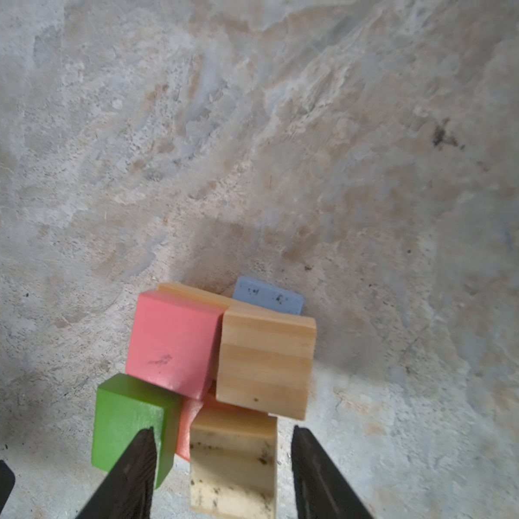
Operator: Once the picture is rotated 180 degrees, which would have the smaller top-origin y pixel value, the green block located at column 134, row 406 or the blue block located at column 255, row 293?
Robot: the green block
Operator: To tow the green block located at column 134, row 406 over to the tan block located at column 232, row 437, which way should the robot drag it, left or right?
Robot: right
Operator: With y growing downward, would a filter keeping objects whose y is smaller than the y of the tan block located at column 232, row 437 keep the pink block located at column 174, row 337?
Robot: yes
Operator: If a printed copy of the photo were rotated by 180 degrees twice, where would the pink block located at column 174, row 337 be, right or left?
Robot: left
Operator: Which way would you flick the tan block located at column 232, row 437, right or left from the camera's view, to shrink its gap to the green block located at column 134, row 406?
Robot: left
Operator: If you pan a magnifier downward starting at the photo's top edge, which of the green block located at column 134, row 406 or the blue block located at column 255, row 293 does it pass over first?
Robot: the blue block
